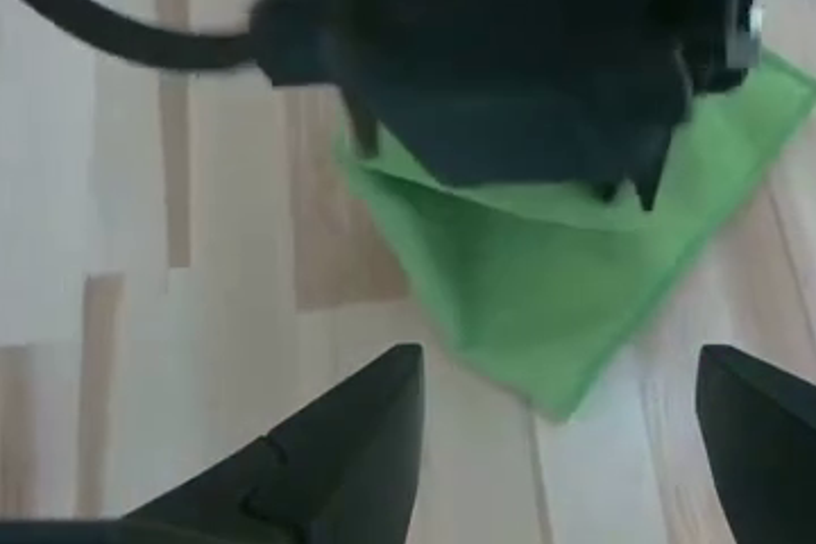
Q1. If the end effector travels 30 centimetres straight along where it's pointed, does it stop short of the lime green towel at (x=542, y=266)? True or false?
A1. False

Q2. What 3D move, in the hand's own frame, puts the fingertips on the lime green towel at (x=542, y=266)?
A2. 1.0 centimetres right, 6.3 centimetres down, 19.1 centimetres forward

